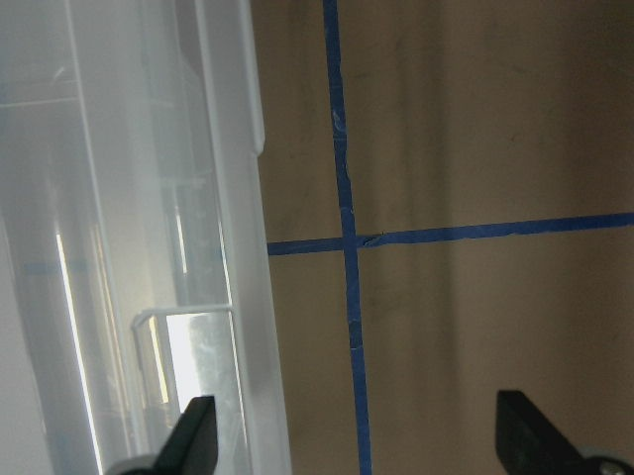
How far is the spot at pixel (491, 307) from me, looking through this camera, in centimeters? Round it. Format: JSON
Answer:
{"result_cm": 35}
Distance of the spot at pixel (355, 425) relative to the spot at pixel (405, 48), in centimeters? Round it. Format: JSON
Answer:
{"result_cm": 29}
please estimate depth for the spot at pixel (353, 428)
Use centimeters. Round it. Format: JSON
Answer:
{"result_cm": 37}
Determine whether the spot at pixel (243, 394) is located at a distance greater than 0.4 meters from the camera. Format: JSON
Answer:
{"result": false}
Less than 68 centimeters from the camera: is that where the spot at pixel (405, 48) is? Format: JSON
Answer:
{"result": true}
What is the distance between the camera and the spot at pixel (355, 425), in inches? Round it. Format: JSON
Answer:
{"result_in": 15}
